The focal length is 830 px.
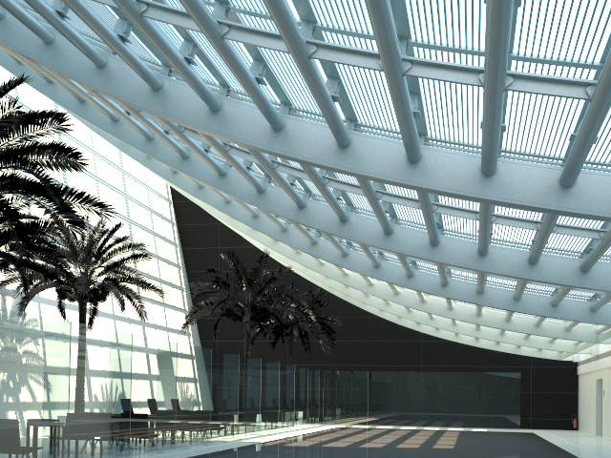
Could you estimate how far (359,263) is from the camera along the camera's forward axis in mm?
23541

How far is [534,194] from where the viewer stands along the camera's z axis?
10.9 m

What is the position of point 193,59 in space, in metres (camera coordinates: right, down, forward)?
(-1.38, -2.04, 10.58)

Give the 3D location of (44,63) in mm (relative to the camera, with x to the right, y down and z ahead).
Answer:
(-3878, -2426, 12669)

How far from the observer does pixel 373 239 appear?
17.4 m

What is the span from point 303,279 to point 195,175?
25.0 metres

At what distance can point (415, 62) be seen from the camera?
27.7ft

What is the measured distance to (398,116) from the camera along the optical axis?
9.58 m

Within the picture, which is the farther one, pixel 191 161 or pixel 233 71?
pixel 191 161

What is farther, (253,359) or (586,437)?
(586,437)

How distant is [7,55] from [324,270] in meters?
13.7

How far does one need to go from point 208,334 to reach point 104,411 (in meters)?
27.6

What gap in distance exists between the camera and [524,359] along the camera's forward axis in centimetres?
4016

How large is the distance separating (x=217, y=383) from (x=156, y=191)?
21.1 m

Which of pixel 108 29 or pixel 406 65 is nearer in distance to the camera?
pixel 406 65

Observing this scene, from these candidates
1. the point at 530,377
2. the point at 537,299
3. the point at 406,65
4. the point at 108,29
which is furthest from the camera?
the point at 530,377

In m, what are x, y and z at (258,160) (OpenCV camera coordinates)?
(-0.81, -1.12, 14.39)

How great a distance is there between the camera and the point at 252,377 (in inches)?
1074

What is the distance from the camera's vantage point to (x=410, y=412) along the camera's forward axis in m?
39.4

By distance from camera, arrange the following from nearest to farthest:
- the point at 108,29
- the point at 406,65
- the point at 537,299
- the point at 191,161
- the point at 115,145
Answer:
the point at 406,65 → the point at 108,29 → the point at 191,161 → the point at 537,299 → the point at 115,145

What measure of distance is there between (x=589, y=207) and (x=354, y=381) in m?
30.4

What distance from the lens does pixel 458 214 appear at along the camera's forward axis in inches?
559

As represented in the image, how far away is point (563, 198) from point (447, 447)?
1482cm
